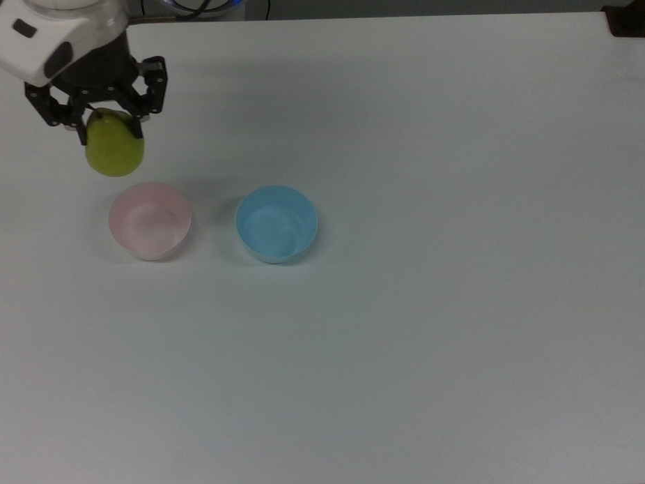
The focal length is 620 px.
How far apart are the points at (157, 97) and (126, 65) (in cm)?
6.6
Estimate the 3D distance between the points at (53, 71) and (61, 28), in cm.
3.5
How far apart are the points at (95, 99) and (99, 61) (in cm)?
8.5
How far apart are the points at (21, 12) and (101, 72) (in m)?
0.088
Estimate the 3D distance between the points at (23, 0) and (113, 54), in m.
0.087
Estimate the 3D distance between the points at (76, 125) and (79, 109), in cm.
3.1
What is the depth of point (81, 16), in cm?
49.2
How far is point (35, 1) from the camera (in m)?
0.484
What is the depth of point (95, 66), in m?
0.556
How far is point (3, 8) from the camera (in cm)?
49.9
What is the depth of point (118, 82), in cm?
61.7
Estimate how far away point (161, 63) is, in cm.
62.7
